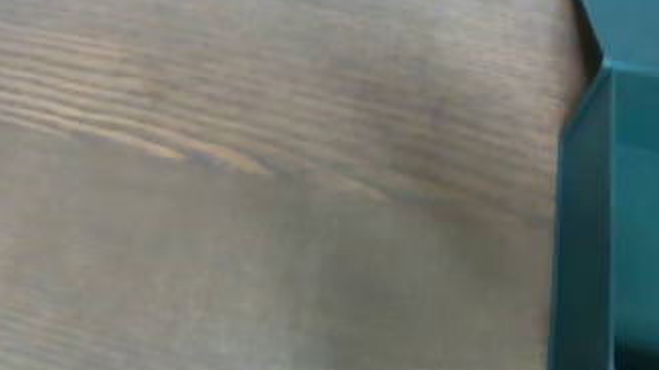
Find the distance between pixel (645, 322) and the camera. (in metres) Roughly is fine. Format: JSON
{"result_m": 0.39}

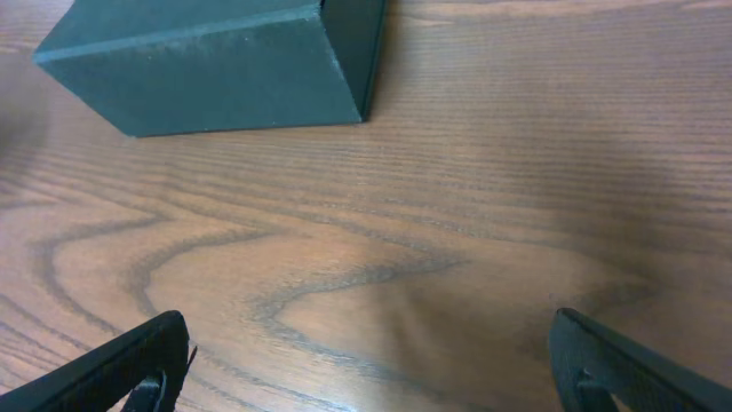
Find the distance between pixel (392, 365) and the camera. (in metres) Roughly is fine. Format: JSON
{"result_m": 0.17}

